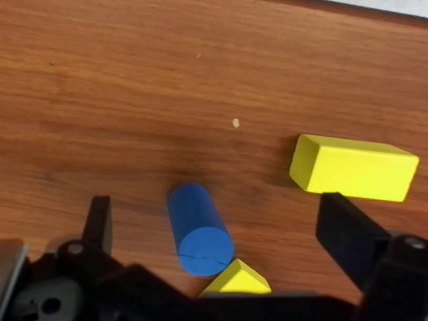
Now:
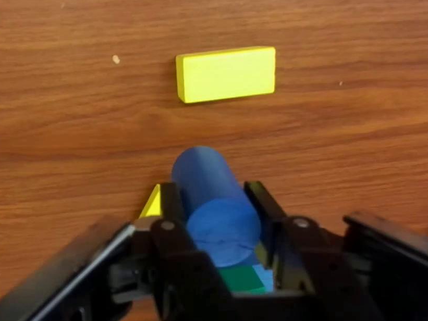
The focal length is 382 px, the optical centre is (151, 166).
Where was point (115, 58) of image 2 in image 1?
[235, 122]
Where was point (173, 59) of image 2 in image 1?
[295, 137]
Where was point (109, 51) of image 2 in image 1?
[231, 113]
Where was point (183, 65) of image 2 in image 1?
[317, 153]
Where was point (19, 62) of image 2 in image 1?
[133, 102]
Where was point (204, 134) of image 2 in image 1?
[302, 219]
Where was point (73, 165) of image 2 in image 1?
[155, 220]
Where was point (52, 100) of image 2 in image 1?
[155, 149]
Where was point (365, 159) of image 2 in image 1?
out of view
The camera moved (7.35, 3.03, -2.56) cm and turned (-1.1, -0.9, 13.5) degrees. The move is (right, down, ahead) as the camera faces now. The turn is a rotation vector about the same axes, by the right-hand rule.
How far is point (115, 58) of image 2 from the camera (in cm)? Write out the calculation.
In image 1: (235, 122)
Lens distortion: small
With the camera's turn undone = (235, 122) rotated by (1.1, 0.9, -13.5) degrees = (228, 95)
Shift in x = 228 − 115 = 113 px
Pixels from centre = 228 − 151 = 77 px
Depth = (focal length × move right − pixels from centre × move ahead) ÷ shift = (382 × 7.35 − 77 × (-2.56)) ÷ 113 = (2807.7 − (-197.12)) ÷ 113 = 3004.82 ÷ 113 = 26.6 cm
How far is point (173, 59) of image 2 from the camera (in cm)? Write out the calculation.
In image 1: (295, 137)
Lens distortion: small
With the camera's turn undone = (295, 137) rotated by (1.1, 0.9, -13.5) degrees = (290, 96)
Shift in x = 290 − 173 = 117 px
Pixels from centre = 290 − 151 = 139 px
Depth = (focal length × move right − pixels from centre × move ahead) ÷ shift = (382 × 7.35 − 139 × (-2.56)) ÷ 117 = (2807.7 − (-355.84)) ÷ 117 = 3163.54 ÷ 117 = 27.0 cm
